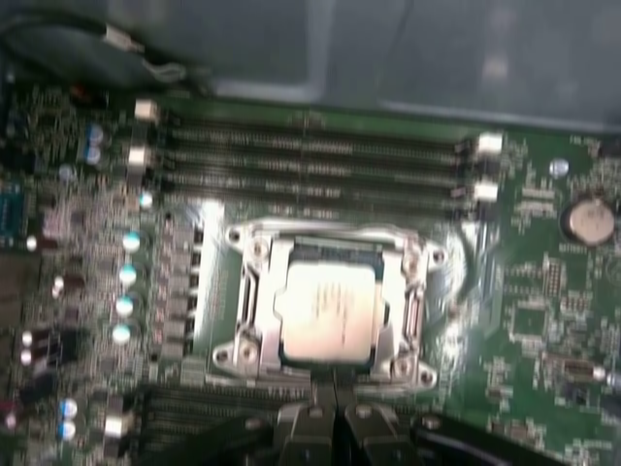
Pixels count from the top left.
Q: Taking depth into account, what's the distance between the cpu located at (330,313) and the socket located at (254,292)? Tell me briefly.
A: Estimated: 35 mm.
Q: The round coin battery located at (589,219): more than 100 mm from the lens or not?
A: Yes
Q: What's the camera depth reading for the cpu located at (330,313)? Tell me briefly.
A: 170 mm, roughly.
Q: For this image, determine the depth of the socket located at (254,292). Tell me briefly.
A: Somewhere near 174 mm.
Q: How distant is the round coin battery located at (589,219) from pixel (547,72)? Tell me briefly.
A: Close to 79 mm.
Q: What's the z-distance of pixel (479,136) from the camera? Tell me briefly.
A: Depth: 164 mm.
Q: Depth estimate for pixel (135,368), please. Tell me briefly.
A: Looks like 179 mm.
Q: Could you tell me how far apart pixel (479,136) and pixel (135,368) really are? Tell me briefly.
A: That's roughly 188 mm.
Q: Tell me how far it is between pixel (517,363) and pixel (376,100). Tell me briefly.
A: I get 138 mm.
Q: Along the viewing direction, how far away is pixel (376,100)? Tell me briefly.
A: I'd estimate 169 mm.
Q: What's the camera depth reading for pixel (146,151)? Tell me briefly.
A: Its depth is about 163 mm.
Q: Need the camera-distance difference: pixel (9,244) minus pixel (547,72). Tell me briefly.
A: 49 mm, approximately.
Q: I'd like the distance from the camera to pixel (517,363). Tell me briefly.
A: Roughly 178 mm.
